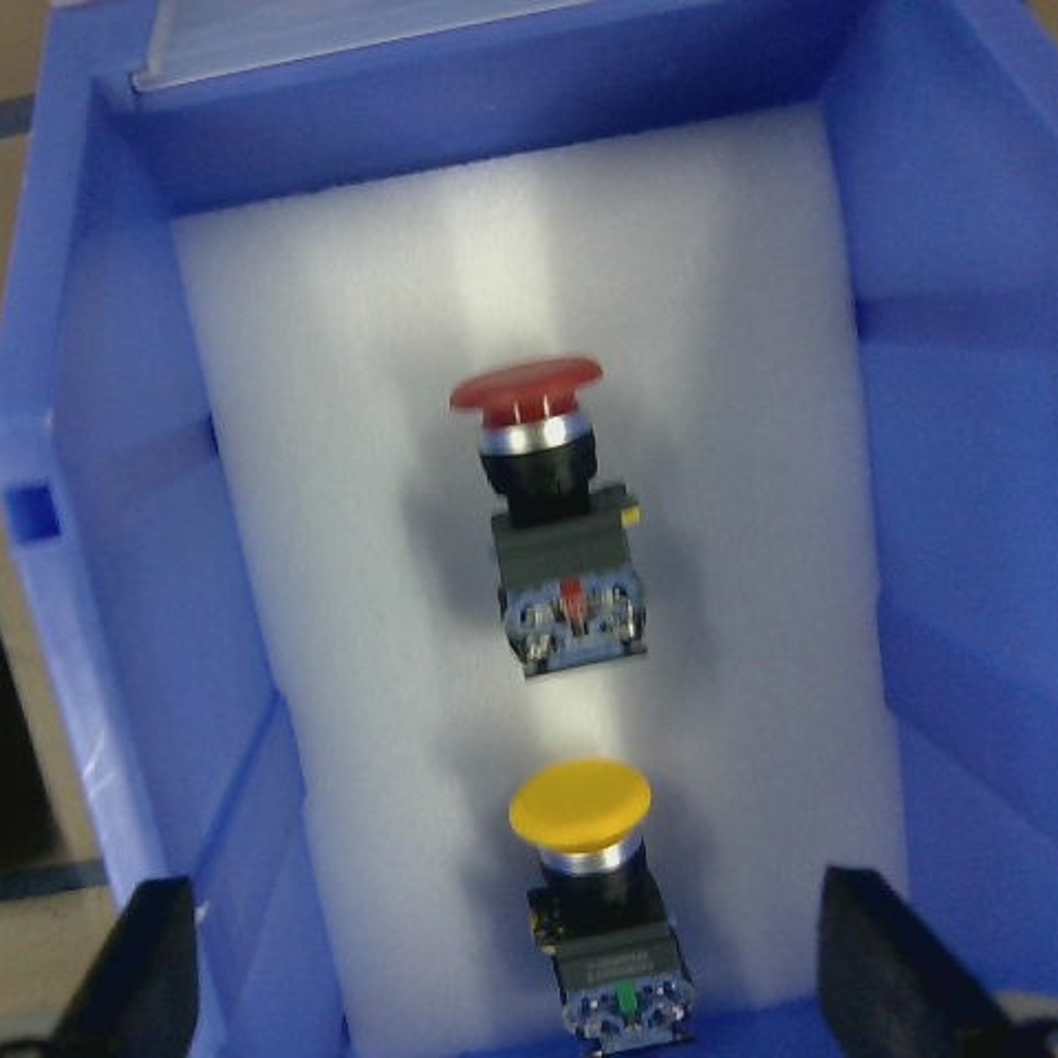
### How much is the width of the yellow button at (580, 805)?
3.7 centimeters

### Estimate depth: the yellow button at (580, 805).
27.9 centimeters

